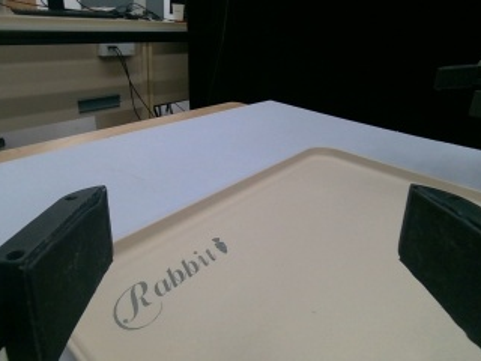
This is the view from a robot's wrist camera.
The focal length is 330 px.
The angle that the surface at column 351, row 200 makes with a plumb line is 89 degrees.
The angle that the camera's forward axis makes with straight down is 64 degrees.
